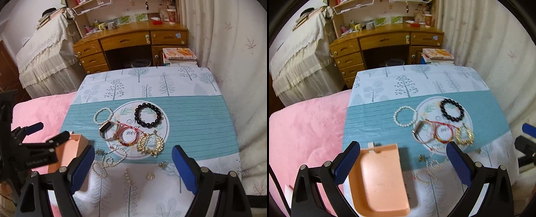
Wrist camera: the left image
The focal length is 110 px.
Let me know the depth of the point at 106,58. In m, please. Somewhere near 1.13 meters.
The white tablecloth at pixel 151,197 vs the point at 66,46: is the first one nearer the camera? Yes
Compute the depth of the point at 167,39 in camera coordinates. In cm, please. Roughly 86 centimeters from the viewpoint.
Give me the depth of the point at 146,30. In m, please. Approximately 0.82 meters.
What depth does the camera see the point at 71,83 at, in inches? 52 inches.
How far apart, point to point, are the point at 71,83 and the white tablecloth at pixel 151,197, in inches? The distance is about 60 inches.
